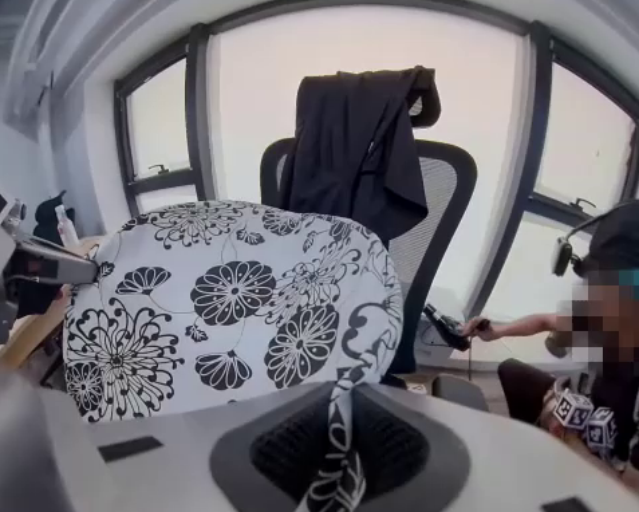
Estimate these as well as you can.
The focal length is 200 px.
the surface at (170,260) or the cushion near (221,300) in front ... The cushion near (221,300).
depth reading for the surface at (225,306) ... 170 mm.
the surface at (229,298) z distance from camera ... 174 mm.
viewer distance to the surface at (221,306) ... 171 mm.
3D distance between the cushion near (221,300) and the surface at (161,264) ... 99 mm.
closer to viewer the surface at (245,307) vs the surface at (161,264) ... The surface at (245,307).
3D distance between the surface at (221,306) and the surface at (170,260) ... 96 mm.
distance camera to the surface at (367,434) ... 74 mm.
